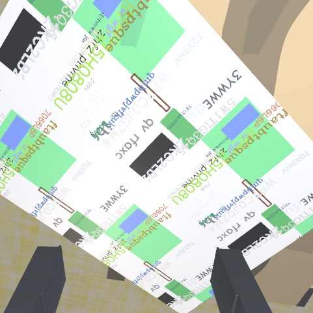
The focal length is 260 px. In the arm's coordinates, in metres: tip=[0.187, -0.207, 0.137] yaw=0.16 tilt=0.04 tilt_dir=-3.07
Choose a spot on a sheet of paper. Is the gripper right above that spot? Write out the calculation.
Sheet of paper: at (138, 140)
Where the gripper would land: (143, 164)
Offset right in the image ≈ -0.005 m
Offset up in the image ≈ 0.020 m
Image right, in the arm's axes = (cos(yaw), sin(yaw)) = (cos(0.16), sin(0.16)) = (0.987, 0.159)
Image up, in the arm's axes = (-sin(yaw), cos(yaw)) = (-0.159, 0.987)
Move = offset right · image right + offset up · image up = -0.005 · (0.987, 0.159) + 0.020 · (-0.159, 0.987) = (-0.008, 0.019) m
Target = tip + move = (0.187, -0.207) + (-0.008, 0.019) = (0.179, -0.188) m
Distance to move = √((-0.008)² + 0.019²) = 0.021 m
Lined up (within 0.02 m)? 0.021 ≥ 0.02, so no
